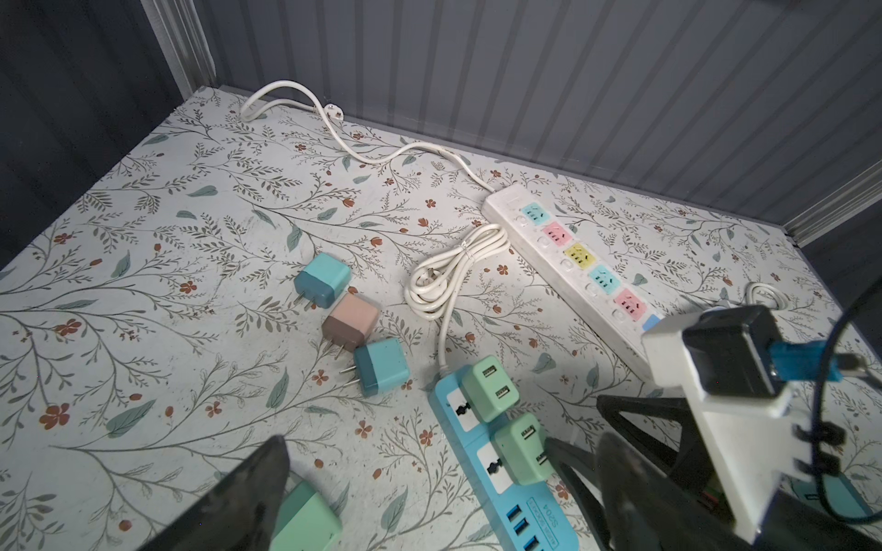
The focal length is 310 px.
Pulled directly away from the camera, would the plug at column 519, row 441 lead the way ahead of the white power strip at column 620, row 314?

No

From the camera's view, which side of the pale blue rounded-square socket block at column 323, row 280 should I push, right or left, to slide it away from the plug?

Right

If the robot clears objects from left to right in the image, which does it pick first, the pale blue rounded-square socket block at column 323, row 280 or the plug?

The pale blue rounded-square socket block

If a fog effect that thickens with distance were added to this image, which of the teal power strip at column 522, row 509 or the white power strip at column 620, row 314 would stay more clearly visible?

The teal power strip

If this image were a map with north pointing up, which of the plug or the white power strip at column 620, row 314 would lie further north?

The white power strip

